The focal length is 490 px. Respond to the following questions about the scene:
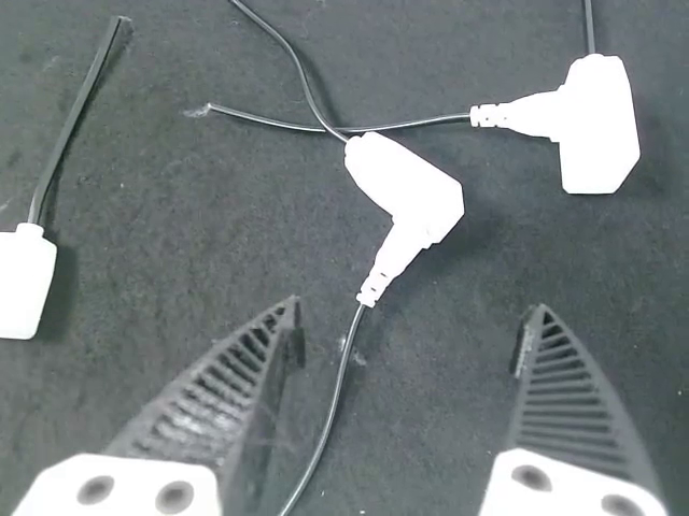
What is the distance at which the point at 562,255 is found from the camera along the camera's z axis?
201 millimetres

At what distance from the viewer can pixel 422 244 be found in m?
0.201

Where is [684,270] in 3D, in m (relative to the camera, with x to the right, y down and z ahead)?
(0.134, 0.007, 0.190)

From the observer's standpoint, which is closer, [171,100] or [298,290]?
[298,290]

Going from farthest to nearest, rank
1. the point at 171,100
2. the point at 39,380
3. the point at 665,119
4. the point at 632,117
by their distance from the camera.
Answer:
the point at 171,100
the point at 39,380
the point at 665,119
the point at 632,117

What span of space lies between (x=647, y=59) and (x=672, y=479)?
17.3 centimetres

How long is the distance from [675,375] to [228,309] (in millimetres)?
181

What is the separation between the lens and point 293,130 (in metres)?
0.246

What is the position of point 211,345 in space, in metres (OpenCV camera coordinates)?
(-0.057, 0.042, 0.221)

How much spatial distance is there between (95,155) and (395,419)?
0.209 meters

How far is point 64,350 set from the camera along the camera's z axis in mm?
235

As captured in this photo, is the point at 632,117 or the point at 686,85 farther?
the point at 686,85

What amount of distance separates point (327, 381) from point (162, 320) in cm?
8.5

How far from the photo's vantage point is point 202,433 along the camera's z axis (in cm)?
9.0

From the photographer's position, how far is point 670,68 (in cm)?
21.3

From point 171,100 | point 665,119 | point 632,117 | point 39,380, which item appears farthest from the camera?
point 171,100

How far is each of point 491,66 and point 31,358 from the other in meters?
0.261

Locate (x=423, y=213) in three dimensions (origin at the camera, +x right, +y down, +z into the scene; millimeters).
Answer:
(34, -15, 197)

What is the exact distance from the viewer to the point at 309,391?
0.205m

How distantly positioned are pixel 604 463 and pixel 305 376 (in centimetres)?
13.9

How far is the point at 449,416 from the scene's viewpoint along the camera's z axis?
19.2 centimetres

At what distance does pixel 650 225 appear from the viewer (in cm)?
19.7
